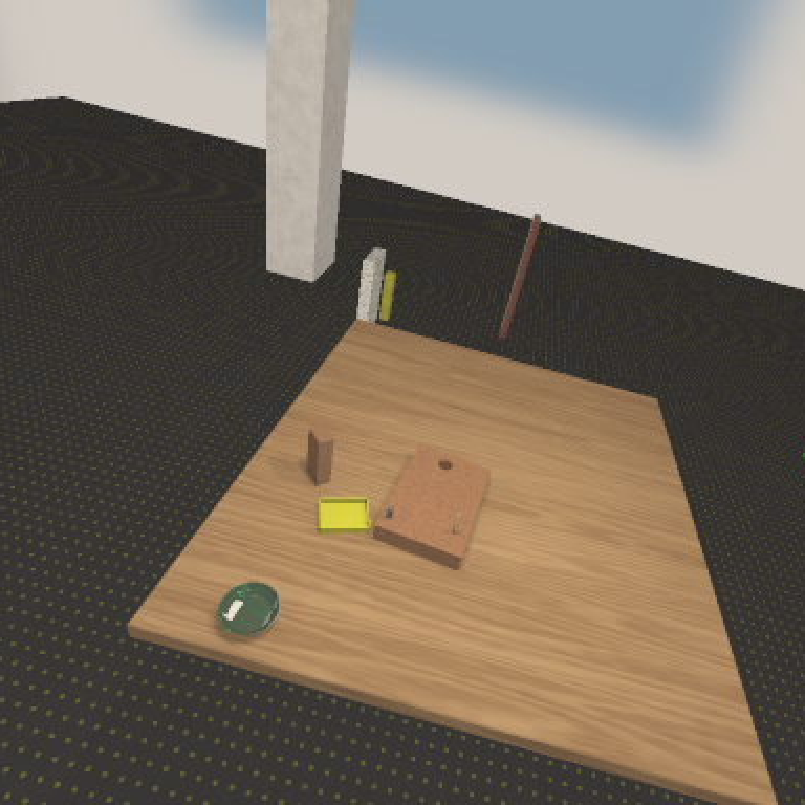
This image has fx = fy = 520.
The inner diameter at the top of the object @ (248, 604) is 7.4 centimeters.
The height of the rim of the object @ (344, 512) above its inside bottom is 1.1 centimeters.
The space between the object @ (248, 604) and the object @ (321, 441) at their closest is 20.7 centimeters.
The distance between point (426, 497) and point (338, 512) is 14.7 centimeters.
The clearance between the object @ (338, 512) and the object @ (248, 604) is 12.1 centimeters.
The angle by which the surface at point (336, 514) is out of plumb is 89 degrees.
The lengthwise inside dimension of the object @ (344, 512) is 7.4 centimeters.
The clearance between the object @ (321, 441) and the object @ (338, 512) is 3.8 centimeters.
